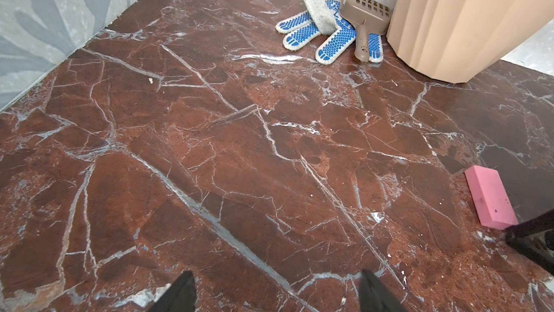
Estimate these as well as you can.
**Moving the pink block @ (492, 203) the least distance sideways to touch a side border, which border, right or left, would it touch?**
right

**Was the camera aimed too far right to have the pink block @ (492, 203) centred?**
no

